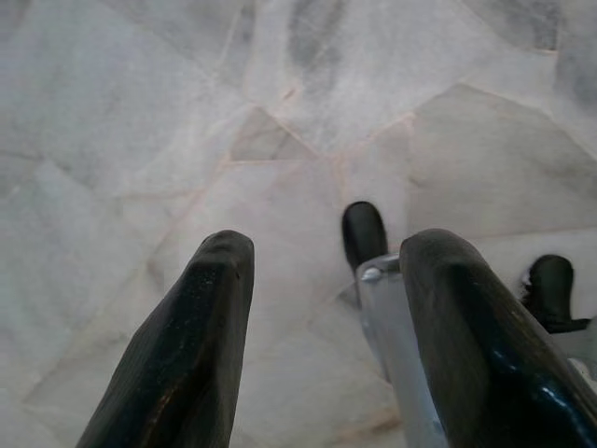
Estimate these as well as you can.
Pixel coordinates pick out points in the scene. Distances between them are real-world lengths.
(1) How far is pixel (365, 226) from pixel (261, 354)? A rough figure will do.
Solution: 0.28 m
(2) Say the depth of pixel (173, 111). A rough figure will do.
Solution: 0.63 m
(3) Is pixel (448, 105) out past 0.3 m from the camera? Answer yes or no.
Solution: Yes
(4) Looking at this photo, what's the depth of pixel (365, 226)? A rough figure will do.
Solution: 0.61 m
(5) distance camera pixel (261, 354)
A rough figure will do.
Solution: 0.65 m
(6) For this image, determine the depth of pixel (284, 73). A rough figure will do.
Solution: 0.61 m
